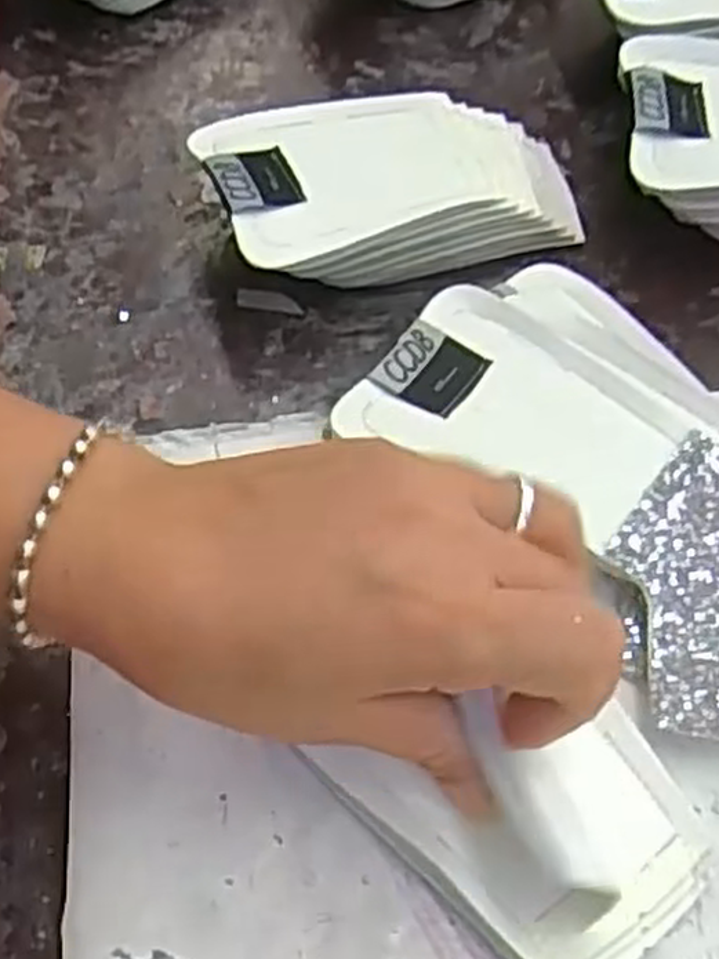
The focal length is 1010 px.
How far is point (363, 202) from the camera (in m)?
0.40
